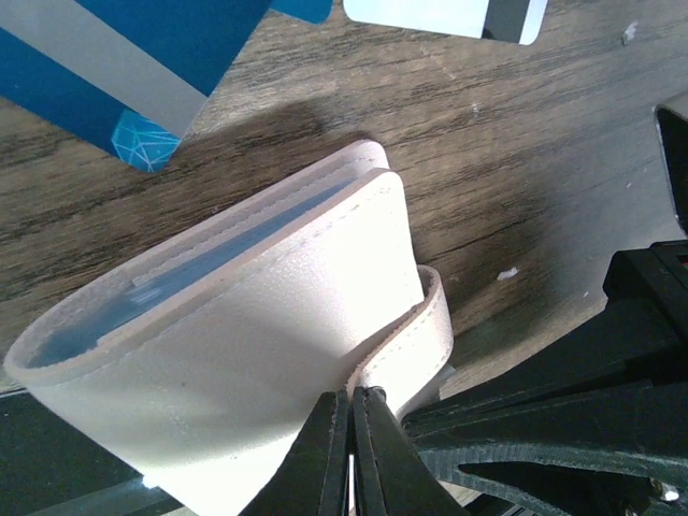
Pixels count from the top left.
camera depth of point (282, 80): 0.078 meters
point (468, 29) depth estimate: 0.092 meters
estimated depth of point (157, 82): 0.068 meters
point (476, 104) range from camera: 0.103 meters
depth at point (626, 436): 0.096 meters
